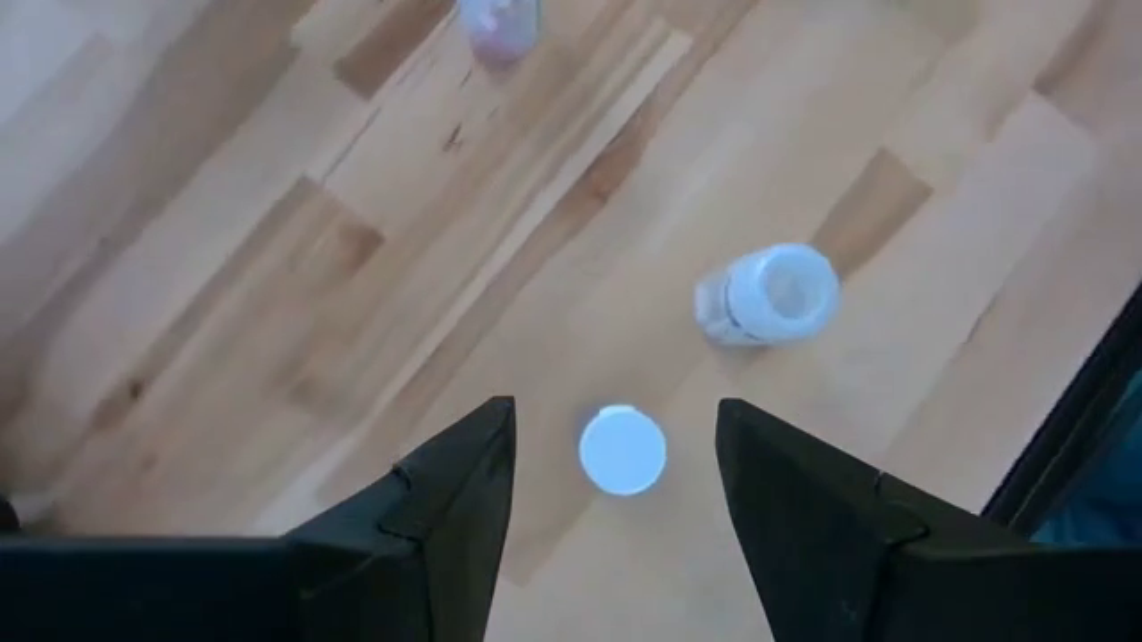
### Planning a pinch grasp on the white-capped bottle: how wide is it?
[1] 5.3in [2] 1.9in [3] 3.2in [4] 1.1in
[4]

### What's nearer the camera in this picture, the plank table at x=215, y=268 or the white-capped bottle?
[1] the white-capped bottle [2] the plank table
[1]

### how far away is the white-capped bottle at x=623, y=450 from the plank table
[1] 11.5in [2] 2.8in [3] 4.5in [4] 7.2in
[4]

